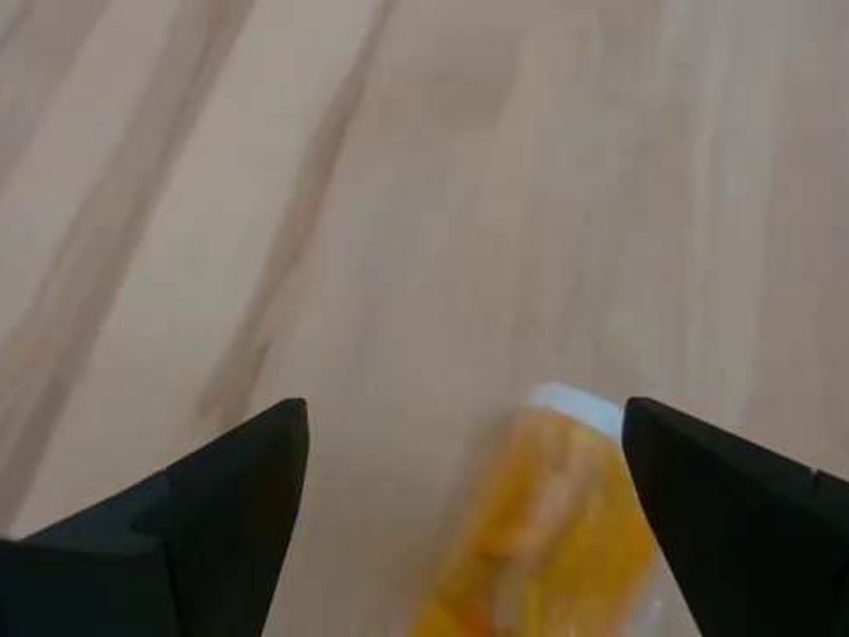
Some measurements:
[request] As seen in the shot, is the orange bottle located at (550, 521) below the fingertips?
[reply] Yes.
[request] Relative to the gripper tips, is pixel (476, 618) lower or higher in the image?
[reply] Lower.
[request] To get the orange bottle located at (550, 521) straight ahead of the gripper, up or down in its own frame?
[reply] Down.
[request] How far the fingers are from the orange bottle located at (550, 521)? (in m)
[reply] Approximately 0.063 m.
